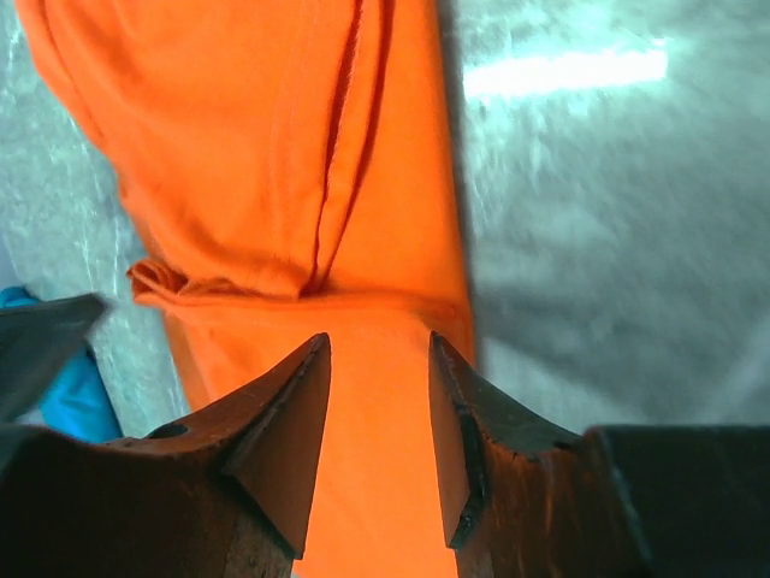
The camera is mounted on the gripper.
**how far forward must the claw go to be level with the orange cloth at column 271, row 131
Round it.**
0.06 m

**Operator check: the orange cloth left or right of TCP?**
left

